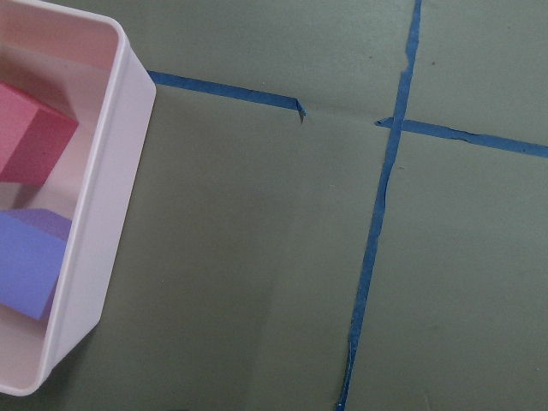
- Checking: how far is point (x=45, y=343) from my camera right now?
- It's roughly 0.25 m from the lens.
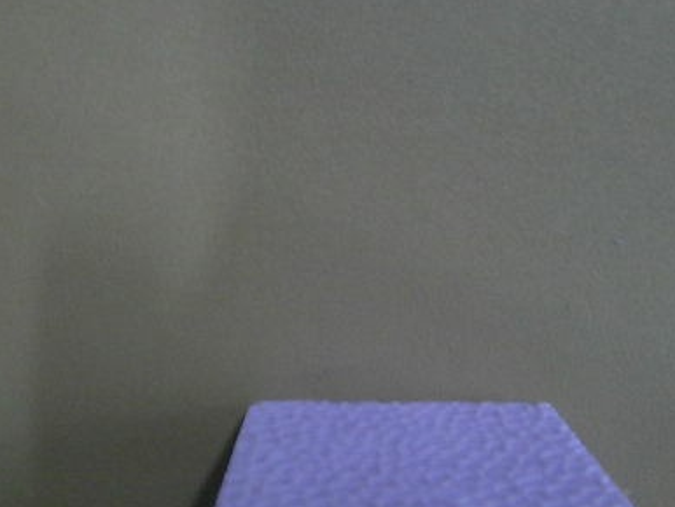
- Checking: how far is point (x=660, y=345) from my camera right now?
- It's roughly 0.16 m from the lens.
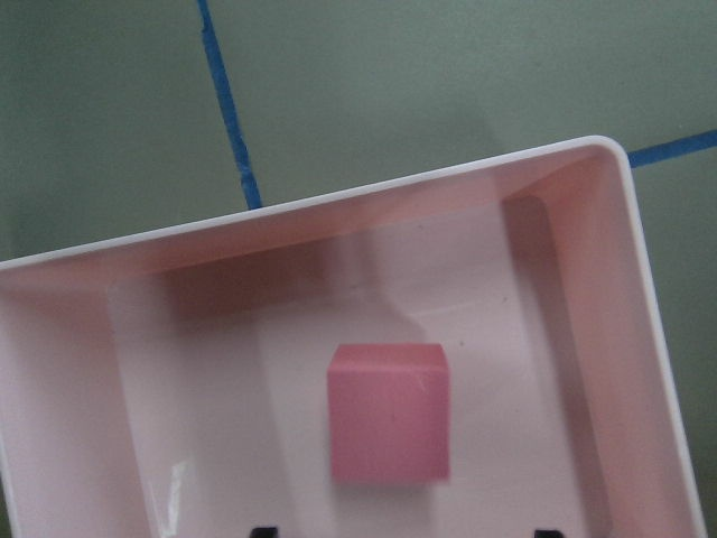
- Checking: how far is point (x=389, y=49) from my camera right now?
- It's roughly 0.34 m from the lens.
